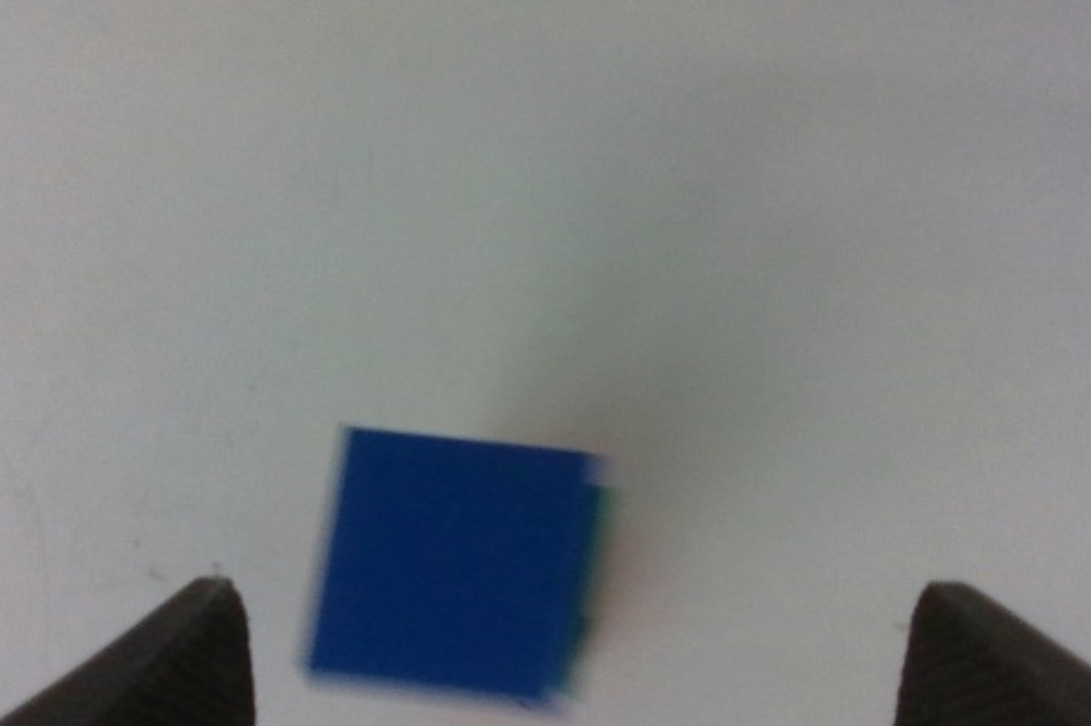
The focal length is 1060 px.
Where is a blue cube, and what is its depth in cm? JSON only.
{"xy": [455, 559], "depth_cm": 22.0}
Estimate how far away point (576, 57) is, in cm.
39.3
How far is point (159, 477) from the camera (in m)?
0.366
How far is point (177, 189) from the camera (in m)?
0.384
